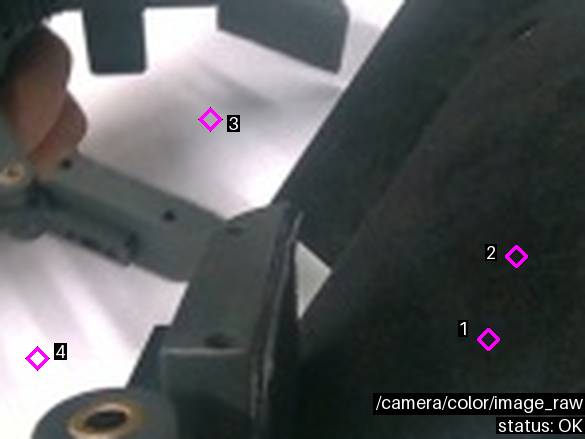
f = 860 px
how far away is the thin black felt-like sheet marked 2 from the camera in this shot Approximately 9 cm
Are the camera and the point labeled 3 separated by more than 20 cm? Yes
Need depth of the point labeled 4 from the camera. Approximately 26 cm
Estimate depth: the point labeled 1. Approximately 8 cm
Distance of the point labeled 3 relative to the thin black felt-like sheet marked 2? Approximately 21 cm
